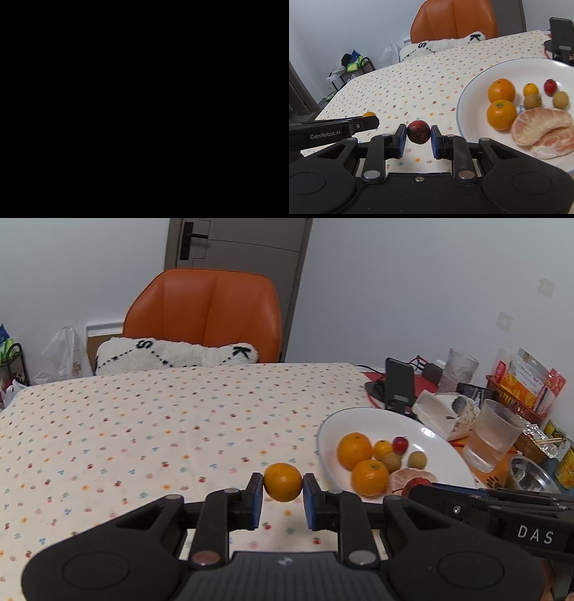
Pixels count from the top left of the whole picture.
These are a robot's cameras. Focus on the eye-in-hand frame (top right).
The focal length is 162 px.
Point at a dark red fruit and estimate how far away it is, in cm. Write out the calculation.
Position in the image: (418, 132)
Edge pixels: (418, 119), (418, 144)
Span in pixels = 144 - 119 = 25 px
Actual span: about 2.1 cm
Distance from the camera = focal length * actual span / span in pixels = 162 * 2.1 / 25 = 13.6 cm
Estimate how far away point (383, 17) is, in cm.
161.7
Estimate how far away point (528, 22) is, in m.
1.244
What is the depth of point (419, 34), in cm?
81.2
